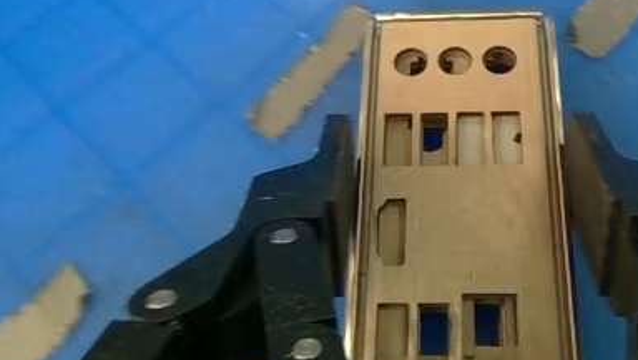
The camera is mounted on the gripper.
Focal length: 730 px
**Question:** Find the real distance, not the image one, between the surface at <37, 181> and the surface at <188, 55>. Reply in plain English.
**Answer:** The distance of the surface at <37, 181> from the surface at <188, 55> is about 5.9 centimeters.

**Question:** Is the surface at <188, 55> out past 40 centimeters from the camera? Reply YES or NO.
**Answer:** NO.

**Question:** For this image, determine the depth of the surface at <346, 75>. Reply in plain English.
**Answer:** The depth at the surface at <346, 75> is 22.1 centimeters.

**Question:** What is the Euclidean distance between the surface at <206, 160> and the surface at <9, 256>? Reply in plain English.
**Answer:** Taking depth into account, the surface at <206, 160> and the surface at <9, 256> are 6.0 centimeters apart.

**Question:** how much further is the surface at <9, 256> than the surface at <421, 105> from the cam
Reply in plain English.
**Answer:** The camera's distance to the surface at <9, 256> is greater than its distance to the surface at <421, 105> by 4.1 centimeters.

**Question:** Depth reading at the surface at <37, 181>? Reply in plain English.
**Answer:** The surface at <37, 181> has a depth from the camera of 22.7 centimeters.

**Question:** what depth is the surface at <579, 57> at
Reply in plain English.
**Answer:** The distance between the lens and the surface at <579, 57> is 21.3 centimeters.

